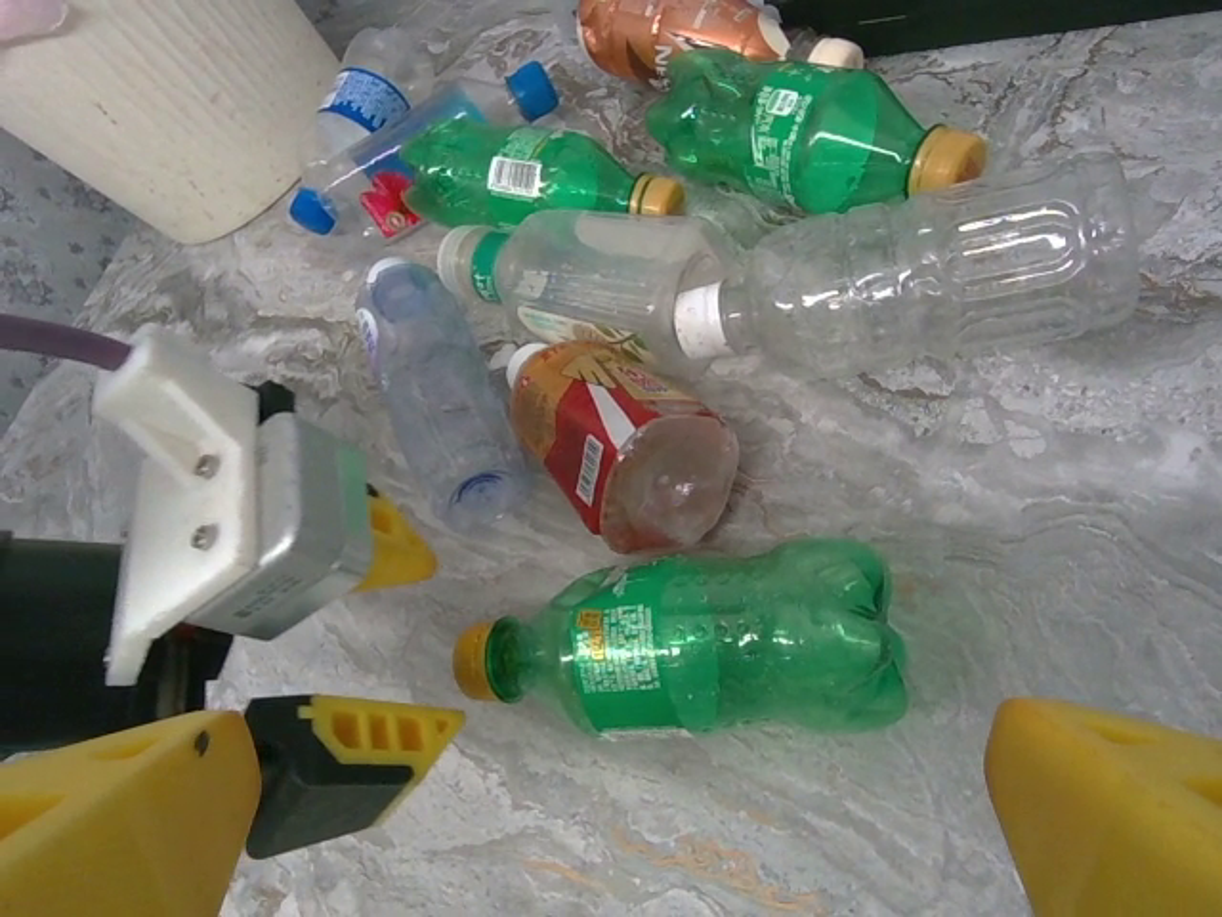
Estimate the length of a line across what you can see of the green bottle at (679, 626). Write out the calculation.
Real size ≈ 5.6 cm
Edges: (678, 555), (682, 731)
Size in the image = √((682 − 678)² + (731 − 555)²) = 176 px
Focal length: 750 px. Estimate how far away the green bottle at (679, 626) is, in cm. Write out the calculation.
Depth = focal length × real size / size in the image = 750 × 5.6 / 176 = 23.9 cm
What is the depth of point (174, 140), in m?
0.545
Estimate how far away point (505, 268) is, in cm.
36.4
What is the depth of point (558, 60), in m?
0.522
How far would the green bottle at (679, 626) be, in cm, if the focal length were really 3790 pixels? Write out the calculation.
Depth = focal length × real size / size in the image = 3790 × 5.6 / 176 = 120.6 cm
